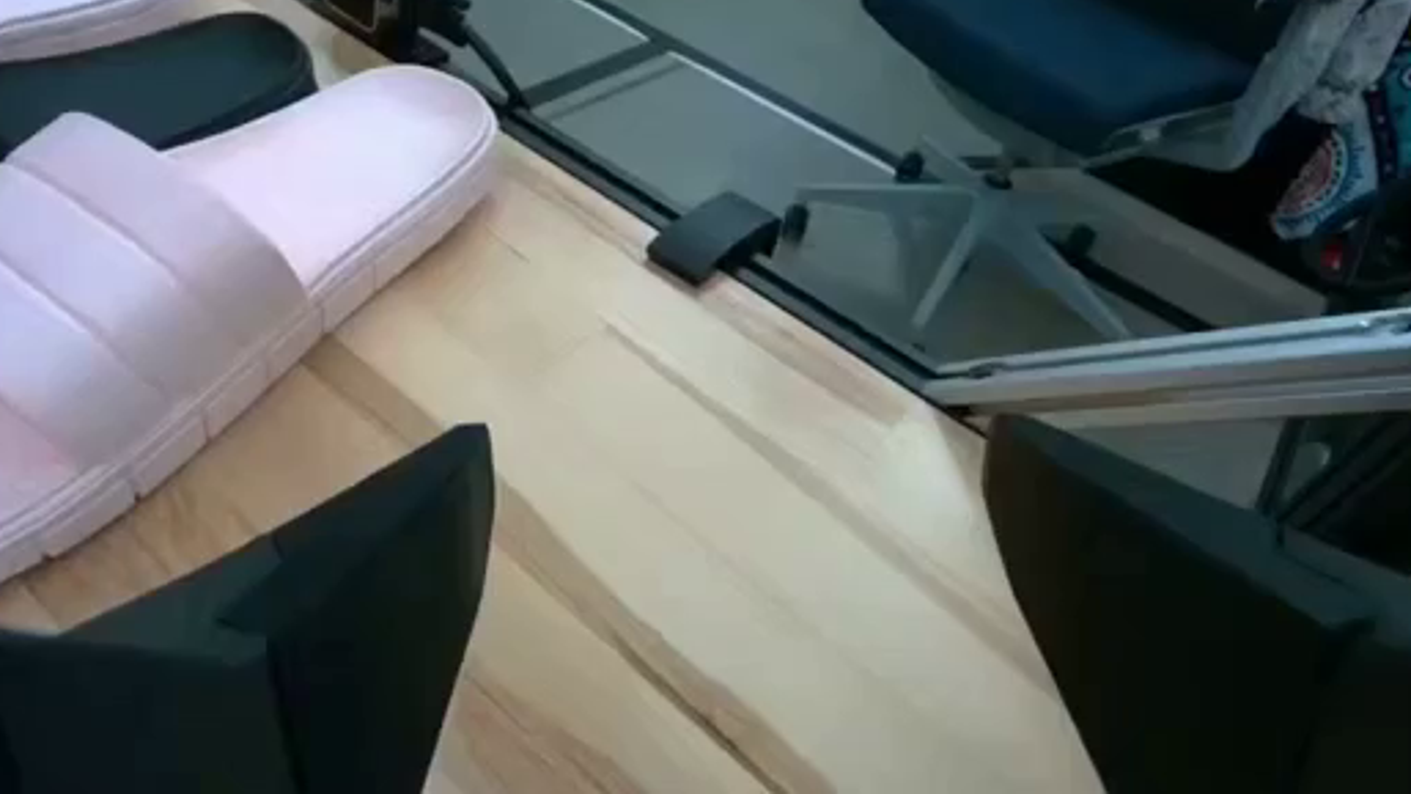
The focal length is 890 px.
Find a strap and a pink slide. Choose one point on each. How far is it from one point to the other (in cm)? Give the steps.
Strap: pixel (86, 157), depth: about 24.8 cm
Pink slide: pixel (122, 281), depth: about 22.8 cm
Gap across the image: about 4.2 cm
Depth gap = 24.8 - 22.8 = 2.0 cm
Distance = sqrt(gap across the image^2 + depth gap^2) = sqrt(4.2^2 + 2.0^2) = 4.7 cm
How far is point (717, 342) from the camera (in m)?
0.329
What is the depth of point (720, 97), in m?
2.306
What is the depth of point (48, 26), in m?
0.372
